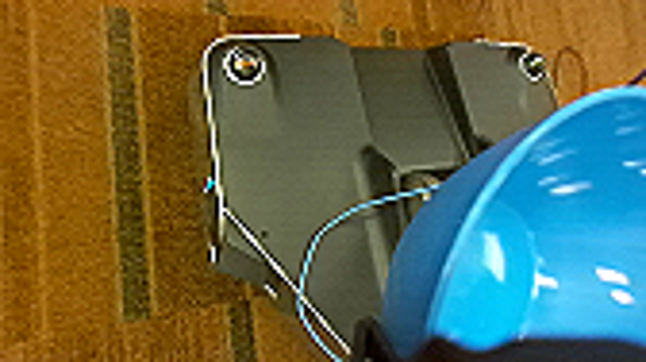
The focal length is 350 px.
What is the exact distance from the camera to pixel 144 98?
695mm

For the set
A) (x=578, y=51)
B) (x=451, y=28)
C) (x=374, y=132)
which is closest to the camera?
(x=374, y=132)

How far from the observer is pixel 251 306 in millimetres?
715

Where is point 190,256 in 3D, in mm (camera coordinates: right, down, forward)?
(-261, 148, 688)

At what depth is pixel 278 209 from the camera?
43.9 cm

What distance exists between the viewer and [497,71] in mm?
631

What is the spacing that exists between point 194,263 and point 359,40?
2.146ft

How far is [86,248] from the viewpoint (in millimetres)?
638

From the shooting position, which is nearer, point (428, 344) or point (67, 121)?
point (428, 344)

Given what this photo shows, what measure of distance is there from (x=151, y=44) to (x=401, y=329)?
751 mm

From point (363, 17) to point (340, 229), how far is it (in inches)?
26.13

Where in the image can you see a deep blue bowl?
(547, 240)

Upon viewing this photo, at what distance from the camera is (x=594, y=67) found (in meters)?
1.188

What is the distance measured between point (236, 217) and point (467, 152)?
0.395 m

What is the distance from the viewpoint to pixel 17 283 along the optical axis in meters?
0.601

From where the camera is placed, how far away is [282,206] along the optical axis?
1.456ft

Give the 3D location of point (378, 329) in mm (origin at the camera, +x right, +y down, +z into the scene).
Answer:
(26, 69, 161)

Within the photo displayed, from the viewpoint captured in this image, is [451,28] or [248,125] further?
[451,28]
